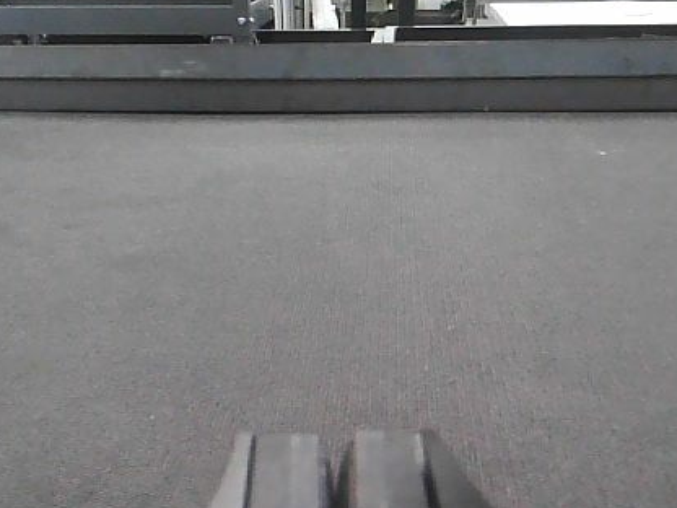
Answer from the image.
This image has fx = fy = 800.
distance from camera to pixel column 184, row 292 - 506 millimeters.
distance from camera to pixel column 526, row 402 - 384 millimeters.
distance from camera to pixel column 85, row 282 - 524 millimeters.
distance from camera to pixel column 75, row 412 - 383 millimeters.
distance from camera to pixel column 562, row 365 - 417 millimeters.
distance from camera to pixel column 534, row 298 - 490 millimeters.
